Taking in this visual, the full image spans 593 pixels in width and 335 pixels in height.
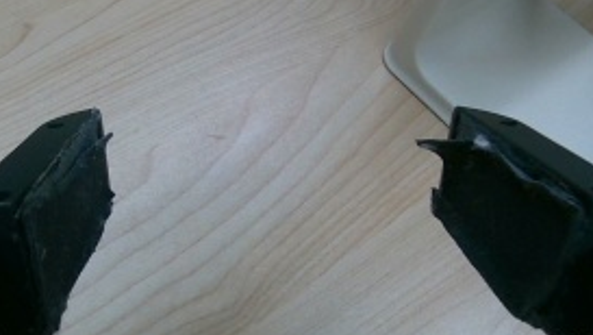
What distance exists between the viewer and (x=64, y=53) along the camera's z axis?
0.217 m

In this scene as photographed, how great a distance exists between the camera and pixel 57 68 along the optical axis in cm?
21.2

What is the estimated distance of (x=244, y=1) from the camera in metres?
0.252

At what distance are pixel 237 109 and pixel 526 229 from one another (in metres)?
0.153

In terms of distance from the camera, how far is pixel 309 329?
0.593ft

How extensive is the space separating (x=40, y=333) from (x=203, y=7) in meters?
0.206

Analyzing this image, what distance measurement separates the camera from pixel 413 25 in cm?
22.6

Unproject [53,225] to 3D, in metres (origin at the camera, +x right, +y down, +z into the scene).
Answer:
(-0.041, 0.010, 0.076)

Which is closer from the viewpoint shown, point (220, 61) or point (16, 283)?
point (16, 283)

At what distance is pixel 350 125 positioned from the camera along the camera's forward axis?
22.7 cm

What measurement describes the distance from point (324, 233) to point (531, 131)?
112mm

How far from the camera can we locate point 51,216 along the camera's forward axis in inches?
2.96

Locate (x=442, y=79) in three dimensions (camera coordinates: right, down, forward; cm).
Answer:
(6.8, -4.2, 23.3)

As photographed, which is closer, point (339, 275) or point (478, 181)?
point (478, 181)

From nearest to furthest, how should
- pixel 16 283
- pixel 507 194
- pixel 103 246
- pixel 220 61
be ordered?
pixel 16 283
pixel 507 194
pixel 103 246
pixel 220 61

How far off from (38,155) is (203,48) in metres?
0.164

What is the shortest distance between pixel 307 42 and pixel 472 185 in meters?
0.163

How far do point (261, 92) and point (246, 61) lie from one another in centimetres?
2.0

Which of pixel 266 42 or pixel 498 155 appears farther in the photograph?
pixel 266 42

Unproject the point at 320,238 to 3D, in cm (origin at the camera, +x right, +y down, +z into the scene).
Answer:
(0.9, 2.9, 19.8)

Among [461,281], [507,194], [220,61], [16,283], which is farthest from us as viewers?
[220,61]

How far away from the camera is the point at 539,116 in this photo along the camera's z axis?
0.764 ft

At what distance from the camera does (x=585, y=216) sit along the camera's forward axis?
77 millimetres
